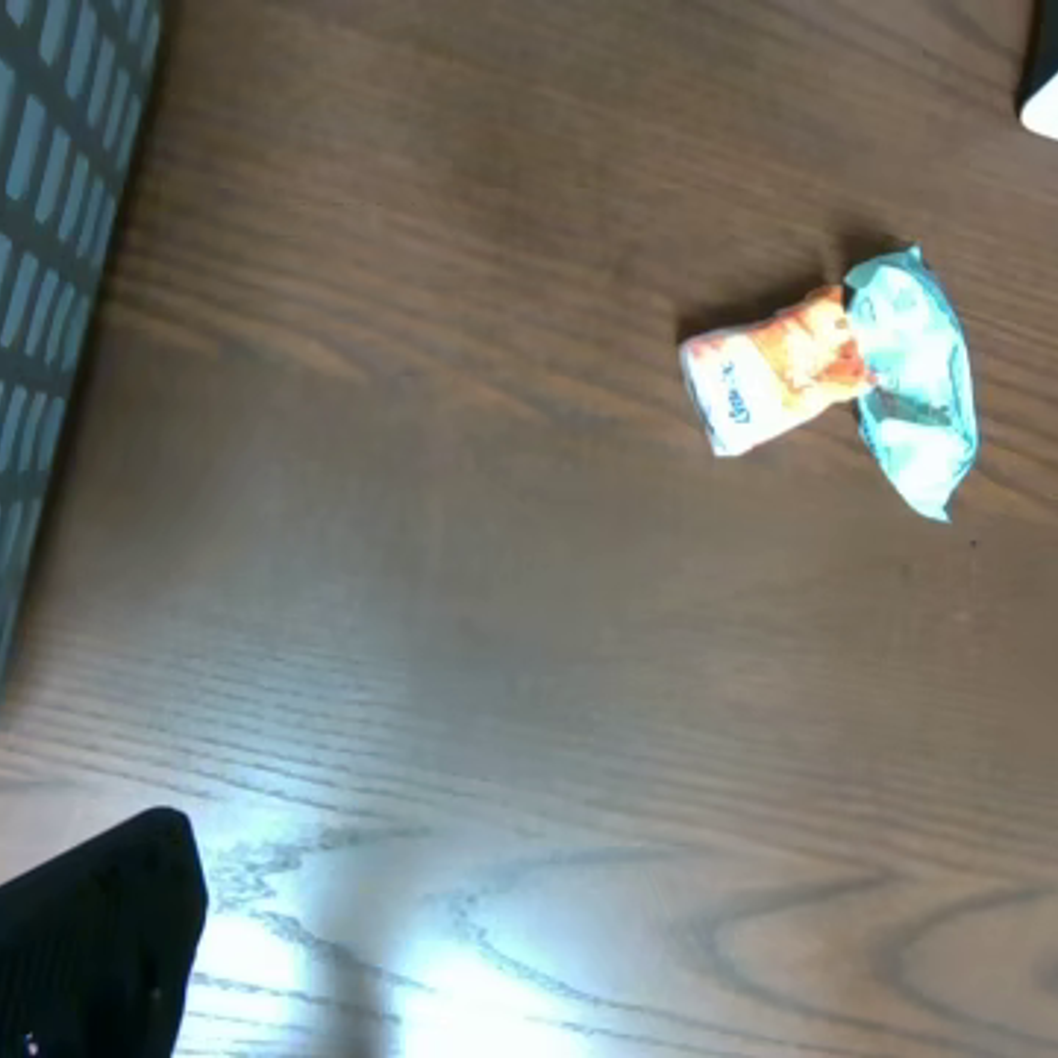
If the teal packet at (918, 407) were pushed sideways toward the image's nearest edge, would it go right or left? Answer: right
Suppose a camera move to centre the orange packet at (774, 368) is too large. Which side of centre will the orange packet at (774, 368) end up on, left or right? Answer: left
